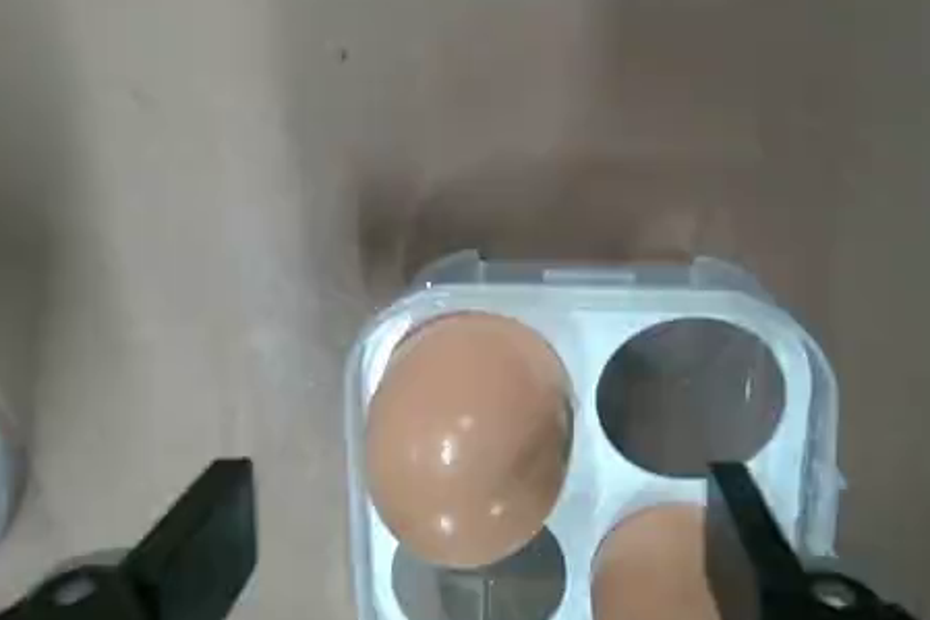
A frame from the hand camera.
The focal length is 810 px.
the brown egg at (471, 424) span across	0.039 m
